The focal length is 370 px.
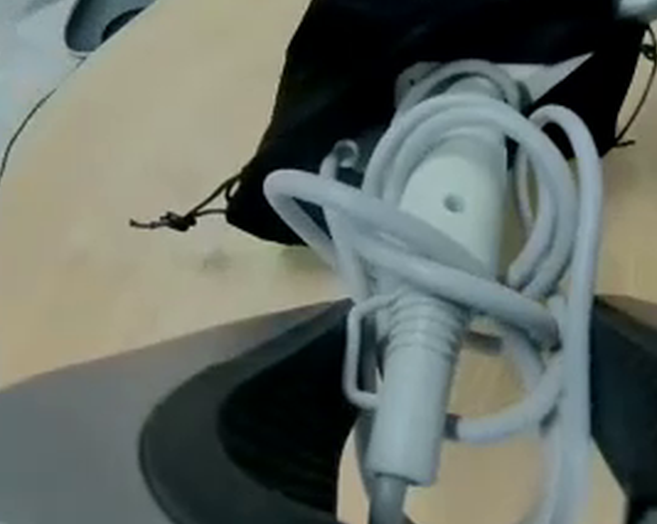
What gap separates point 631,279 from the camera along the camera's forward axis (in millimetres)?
169

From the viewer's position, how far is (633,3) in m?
0.089

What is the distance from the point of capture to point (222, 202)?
217 millimetres

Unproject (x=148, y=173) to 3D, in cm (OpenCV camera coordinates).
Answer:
(-11.0, -4.7, 22.8)

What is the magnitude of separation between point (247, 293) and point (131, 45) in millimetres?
217

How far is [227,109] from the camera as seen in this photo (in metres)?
0.233

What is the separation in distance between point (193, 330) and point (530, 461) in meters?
0.171

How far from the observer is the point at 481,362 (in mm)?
179

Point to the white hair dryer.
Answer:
[446, 207]

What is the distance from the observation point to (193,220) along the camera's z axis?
0.693 ft

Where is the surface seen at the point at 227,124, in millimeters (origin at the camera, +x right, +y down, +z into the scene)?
(-66, -81, 230)

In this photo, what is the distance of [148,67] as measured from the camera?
252 mm

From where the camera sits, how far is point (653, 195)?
175 millimetres

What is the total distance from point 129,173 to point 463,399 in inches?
8.79

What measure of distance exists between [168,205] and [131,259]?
3.6cm
